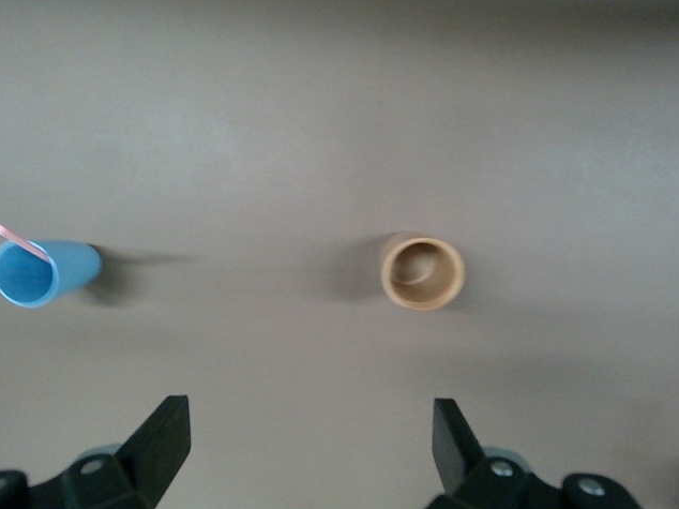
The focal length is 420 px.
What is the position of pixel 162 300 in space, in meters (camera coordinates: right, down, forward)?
(-0.253, 0.066, 0.592)

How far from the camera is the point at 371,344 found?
1.916 ft

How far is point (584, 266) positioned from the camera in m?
0.556

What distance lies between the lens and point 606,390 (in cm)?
57.4

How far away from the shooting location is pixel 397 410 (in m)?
0.594

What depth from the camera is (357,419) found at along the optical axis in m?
0.599

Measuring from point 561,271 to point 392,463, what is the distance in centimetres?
36.5

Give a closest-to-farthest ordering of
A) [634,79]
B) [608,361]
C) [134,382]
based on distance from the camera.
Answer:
[634,79], [608,361], [134,382]

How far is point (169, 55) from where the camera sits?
0.550 metres

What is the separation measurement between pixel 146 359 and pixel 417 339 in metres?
0.394

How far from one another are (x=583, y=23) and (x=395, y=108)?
0.258 meters

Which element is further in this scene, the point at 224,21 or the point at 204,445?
the point at 204,445

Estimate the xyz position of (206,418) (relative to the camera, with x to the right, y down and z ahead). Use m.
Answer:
(-0.197, 0.242, 0.610)

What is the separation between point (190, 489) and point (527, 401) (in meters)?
0.519

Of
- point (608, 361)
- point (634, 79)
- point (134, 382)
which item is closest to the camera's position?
point (634, 79)

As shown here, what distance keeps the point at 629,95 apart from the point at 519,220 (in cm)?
20.7

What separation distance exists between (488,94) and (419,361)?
1.219 feet

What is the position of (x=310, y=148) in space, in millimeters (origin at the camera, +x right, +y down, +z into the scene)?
(-39, -142, 555)

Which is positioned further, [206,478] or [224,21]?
[206,478]

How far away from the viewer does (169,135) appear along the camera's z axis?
0.563 meters

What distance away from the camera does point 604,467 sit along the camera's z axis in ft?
1.928

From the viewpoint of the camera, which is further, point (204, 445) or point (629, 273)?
point (204, 445)

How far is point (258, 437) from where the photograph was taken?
2.001ft
